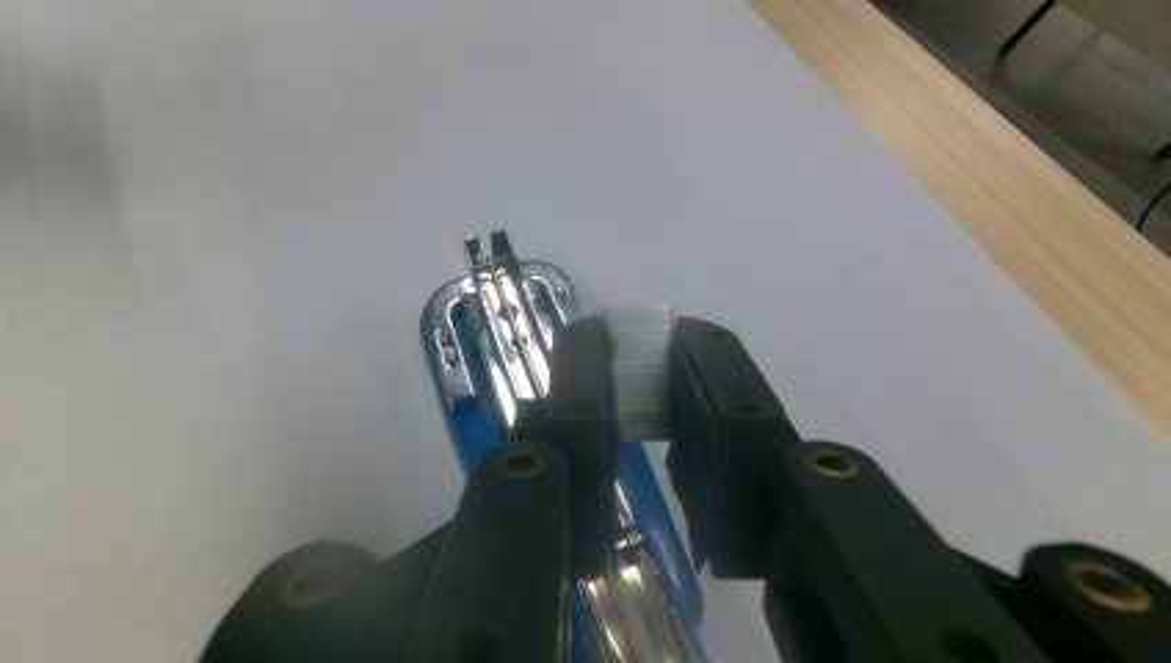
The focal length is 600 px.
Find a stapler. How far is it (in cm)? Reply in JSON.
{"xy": [476, 343], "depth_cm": 19.5}
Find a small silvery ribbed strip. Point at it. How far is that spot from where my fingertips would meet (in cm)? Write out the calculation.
Where the fingertips would meet: at (632, 365), depth ≈ 11.2 cm
Small silvery ribbed strip: at (639, 363), depth ≈ 10.5 cm
Forward = object depth − fingertip depth = 10.5 − 11.2 = -0.7 cm
Right of the fingertips ≈ 0.1 cm
Down from the fingertips ≈ -0.1 cm
Total distance = √(forward² + right² + down²) = √((-0.7)² + 0.1² + (-0.1)²) = 0.7 cm
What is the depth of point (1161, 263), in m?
0.275
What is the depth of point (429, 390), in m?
0.208
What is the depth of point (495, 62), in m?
0.304
